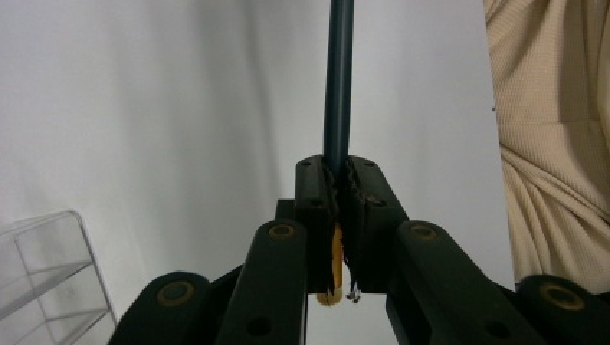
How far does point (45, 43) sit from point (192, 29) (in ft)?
0.35

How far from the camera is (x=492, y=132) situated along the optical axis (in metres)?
0.22

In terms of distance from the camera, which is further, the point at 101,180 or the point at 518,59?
the point at 518,59

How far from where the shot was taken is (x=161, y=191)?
0.764 ft

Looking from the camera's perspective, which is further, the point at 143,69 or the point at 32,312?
the point at 32,312

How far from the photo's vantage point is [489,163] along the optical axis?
0.724ft

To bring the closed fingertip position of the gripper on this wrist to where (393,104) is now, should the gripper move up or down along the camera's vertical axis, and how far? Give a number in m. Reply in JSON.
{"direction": "up", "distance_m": 0.050}

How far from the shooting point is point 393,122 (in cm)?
22.0

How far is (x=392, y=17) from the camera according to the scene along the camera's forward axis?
20.9cm

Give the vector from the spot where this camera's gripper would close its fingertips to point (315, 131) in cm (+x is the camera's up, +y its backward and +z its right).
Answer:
(3.2, -11.1, -0.2)

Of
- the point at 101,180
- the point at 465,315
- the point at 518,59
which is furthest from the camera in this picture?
the point at 518,59

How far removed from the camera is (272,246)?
67 mm

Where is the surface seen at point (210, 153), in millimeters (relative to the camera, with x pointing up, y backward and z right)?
(15, -227, -69)

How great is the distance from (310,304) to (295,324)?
8.26 inches

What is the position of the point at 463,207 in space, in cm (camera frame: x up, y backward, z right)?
(-2.5, -22.7, 11.6)

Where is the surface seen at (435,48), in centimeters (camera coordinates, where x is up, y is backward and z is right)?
(8.5, -21.1, 8.8)

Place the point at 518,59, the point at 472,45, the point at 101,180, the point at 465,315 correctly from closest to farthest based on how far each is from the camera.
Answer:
the point at 465,315
the point at 472,45
the point at 101,180
the point at 518,59

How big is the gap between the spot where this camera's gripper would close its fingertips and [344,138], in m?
0.02

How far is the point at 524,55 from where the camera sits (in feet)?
0.82

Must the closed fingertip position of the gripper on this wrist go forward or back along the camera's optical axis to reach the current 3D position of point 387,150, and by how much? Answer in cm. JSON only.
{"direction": "forward", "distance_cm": 11.1}

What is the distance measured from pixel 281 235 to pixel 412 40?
19.1 cm

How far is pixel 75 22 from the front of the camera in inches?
8.53

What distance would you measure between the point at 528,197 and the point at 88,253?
0.37 m

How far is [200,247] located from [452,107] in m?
0.21

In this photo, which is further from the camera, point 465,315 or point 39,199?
point 39,199

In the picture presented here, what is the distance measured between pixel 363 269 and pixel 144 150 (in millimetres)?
204

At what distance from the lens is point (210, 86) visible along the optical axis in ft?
0.72
